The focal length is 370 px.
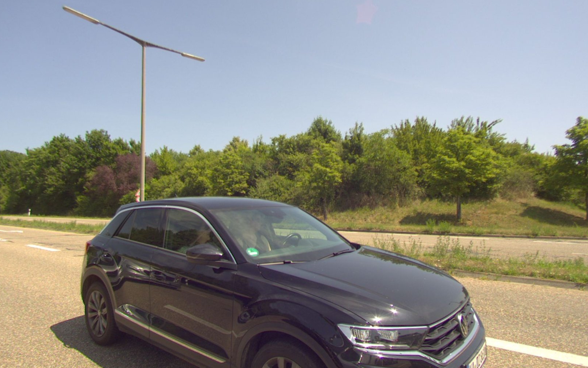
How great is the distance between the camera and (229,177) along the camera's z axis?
3349cm

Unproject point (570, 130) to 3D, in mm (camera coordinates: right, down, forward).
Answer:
(19191, -3612, 26821)

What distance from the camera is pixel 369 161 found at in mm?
30444

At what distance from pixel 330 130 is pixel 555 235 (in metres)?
26.0

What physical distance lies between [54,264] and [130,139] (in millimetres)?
46020

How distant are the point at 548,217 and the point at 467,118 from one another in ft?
47.2

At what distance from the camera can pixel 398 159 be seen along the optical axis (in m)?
31.7

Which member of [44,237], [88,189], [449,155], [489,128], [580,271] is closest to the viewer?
[580,271]

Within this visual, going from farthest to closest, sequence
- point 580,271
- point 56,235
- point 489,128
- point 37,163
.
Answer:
point 37,163
point 489,128
point 56,235
point 580,271

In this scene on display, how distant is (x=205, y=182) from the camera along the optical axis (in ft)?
122

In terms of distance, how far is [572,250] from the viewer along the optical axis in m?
11.4

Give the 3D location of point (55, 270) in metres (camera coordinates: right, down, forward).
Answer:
(-5.43, 1.90, 7.93)

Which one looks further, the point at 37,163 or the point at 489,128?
the point at 37,163

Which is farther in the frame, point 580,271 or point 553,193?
point 553,193

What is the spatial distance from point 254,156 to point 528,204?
23367 millimetres

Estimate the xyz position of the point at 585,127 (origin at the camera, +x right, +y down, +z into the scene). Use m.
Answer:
(19.83, -3.73, 26.34)

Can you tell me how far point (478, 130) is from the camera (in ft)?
120

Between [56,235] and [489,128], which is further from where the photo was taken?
[489,128]

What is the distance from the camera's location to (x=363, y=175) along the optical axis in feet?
96.6

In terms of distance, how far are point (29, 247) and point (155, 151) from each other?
46540 mm

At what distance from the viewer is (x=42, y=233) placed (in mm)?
19359

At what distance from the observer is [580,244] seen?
13.2 metres

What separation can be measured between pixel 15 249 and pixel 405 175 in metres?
25.4
